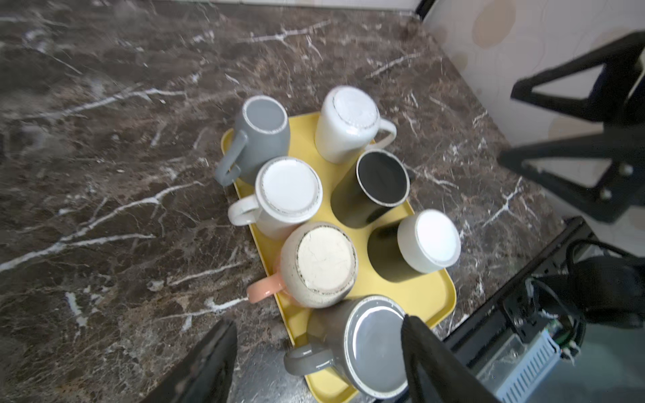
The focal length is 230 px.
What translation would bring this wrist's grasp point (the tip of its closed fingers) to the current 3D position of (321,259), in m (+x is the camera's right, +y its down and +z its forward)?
(0.003, 0.005, 0.141)

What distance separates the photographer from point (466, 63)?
695 mm

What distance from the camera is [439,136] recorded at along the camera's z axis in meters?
0.519

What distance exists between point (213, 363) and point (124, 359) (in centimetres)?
25.3

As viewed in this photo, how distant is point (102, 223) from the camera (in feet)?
0.885

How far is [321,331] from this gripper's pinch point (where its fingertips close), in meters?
0.164

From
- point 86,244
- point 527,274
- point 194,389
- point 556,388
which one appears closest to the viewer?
point 194,389

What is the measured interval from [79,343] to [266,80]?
1.395ft

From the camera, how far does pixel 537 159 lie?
0.545 feet

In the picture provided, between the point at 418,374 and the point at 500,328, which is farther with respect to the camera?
the point at 500,328

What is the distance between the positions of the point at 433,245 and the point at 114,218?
39.0 cm

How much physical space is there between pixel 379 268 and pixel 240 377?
22.0 centimetres

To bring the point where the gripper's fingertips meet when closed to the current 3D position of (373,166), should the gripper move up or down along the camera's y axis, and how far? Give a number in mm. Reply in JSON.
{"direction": "up", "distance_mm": 95}

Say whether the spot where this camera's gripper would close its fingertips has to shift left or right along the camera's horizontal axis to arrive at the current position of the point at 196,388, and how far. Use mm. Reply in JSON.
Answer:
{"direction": "left", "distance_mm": 35}

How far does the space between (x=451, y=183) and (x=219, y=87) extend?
18.92 inches

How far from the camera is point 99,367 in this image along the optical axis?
0.740 feet

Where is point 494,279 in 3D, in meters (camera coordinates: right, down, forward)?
(0.324, 0.134, 0.416)

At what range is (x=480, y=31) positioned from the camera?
2.116ft

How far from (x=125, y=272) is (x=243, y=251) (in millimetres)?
129

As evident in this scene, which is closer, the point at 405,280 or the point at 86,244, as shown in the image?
the point at 86,244

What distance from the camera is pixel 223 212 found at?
31.6 cm

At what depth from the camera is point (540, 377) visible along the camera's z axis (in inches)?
14.36

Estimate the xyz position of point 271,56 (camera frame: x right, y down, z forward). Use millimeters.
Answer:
(-96, -273, 453)

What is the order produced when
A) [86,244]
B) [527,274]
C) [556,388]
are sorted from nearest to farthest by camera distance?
1. [86,244]
2. [556,388]
3. [527,274]

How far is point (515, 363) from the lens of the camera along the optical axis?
1.180ft

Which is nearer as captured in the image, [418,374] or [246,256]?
[418,374]

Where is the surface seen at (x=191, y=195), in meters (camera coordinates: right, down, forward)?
(-0.177, -0.008, 0.311)
